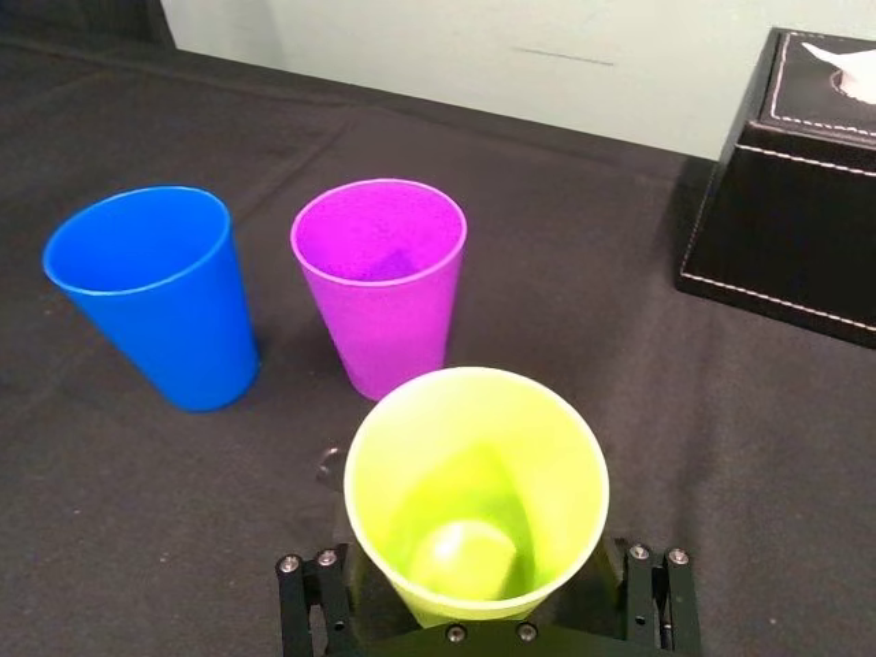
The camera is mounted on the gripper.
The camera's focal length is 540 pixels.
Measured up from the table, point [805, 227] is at 2.2 inches.
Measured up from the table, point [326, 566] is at 2.6 inches.
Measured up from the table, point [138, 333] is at 2.4 inches.
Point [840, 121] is 3.8 inches above the table.
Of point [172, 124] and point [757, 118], point [172, 124] is lower.
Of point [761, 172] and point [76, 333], point [761, 172] is higher.
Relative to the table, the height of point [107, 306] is 3.0 inches.
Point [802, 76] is 3.8 inches above the table.
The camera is 7.9 inches above the table.
